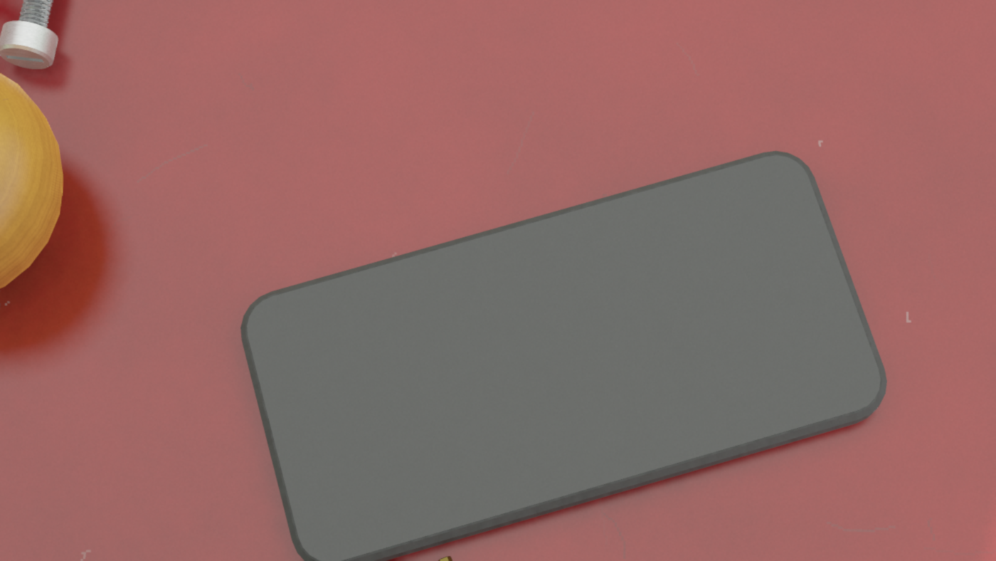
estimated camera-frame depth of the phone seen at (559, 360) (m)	0.46
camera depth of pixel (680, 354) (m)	0.45
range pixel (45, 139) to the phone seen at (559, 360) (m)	0.14
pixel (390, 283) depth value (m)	0.46
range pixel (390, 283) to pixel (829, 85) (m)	0.13
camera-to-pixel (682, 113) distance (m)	0.48
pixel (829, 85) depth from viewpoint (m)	0.48
